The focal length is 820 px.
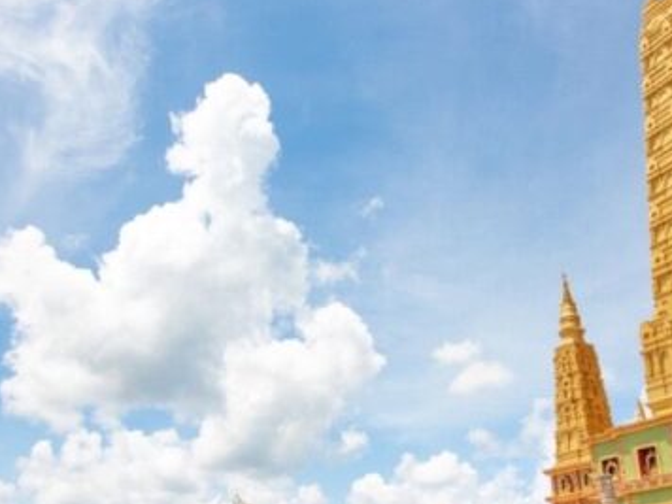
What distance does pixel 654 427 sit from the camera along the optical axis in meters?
45.3

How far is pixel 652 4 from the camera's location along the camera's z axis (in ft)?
228

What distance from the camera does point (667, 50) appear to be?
216ft

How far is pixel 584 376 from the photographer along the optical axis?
6028 cm

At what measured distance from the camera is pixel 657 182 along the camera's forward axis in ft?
203

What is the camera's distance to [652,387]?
162 feet

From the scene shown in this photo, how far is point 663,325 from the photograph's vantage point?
166 feet

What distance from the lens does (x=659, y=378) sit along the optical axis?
4940 cm

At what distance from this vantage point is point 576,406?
58.8 m
